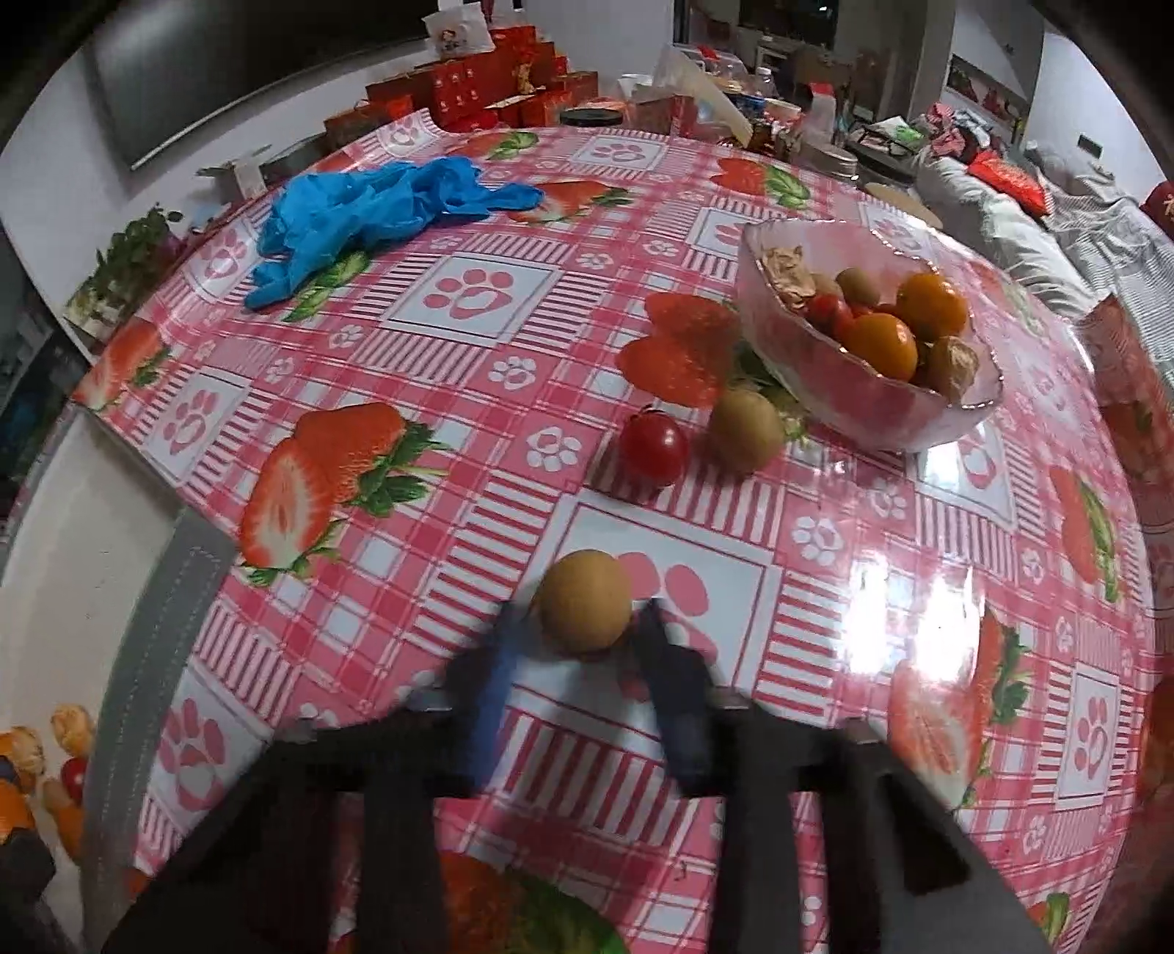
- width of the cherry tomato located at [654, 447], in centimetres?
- Approximately 2.3 centimetres
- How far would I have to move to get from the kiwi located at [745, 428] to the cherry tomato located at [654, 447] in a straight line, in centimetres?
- Approximately 3.1 centimetres
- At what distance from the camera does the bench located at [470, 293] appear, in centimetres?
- Approximately 20.6 centimetres
